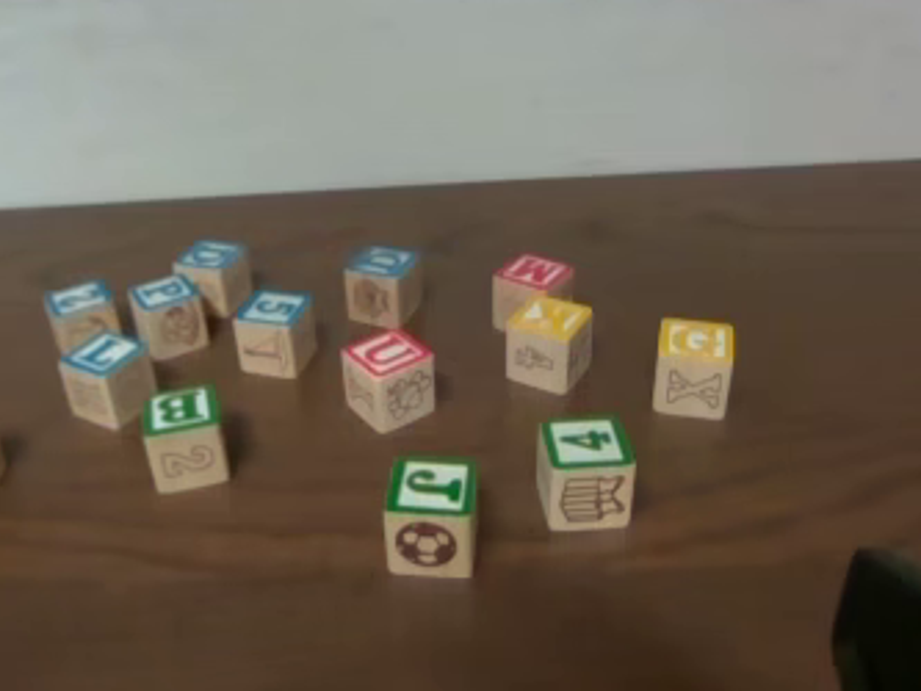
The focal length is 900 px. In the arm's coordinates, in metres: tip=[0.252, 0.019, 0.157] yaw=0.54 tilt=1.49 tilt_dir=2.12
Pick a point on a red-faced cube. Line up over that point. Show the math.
Red-faced cube: at (391, 396)
Where the gripper would land: below the image
Error right in the image: about -0.002 m
Error up in the image: about 0.257 m
Image right, in the arm's axes = (cos(yaw), sin(yaw)) = (cos(0.54), sin(0.54)) = (0.858, 0.514)
Image up, in the arm's axes = (-sin(yaw), cos(yaw)) = (-0.514, 0.858)
Move = error right * image right + error up * image up = -0.002 * (0.858, 0.514) + 0.257 * (-0.514, 0.858) = (-0.134, 0.219) m
New position = tip + move = (0.252, 0.019) + (-0.134, 0.219) = (0.118, 0.238) m
Distance to move = sqrt((-0.134)^2 + 0.219^2) = 0.257 m
Lined up already (within 0.02 m)? 0.257 >= 0.02, so no
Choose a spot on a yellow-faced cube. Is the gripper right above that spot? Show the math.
Yellow-faced cube: at (692, 380)
Where the gripper would land: below the image
Error right in the image: about 0.125 m
Error up in the image: about 0.254 m
Image right, in the arm's axes = (cos(yaw), sin(yaw)) = (cos(0.54), sin(0.54)) = (0.858, 0.514)
Image up, in the arm's axes = (-sin(yaw), cos(yaw)) = (-0.514, 0.858)
Move = error right * image right + error up * image up = 0.125 * (0.858, 0.514) + 0.254 * (-0.514, 0.858) = (-0.023, 0.282) m
New position = tip + move = (0.252, 0.019) + (-0.023, 0.282) = (0.229, 0.301) m
Distance to move = sqrt((-0.023)^2 + 0.282^2) = 0.283 m
Lined up (within 0.02 m)? 0.283 >= 0.02, so no
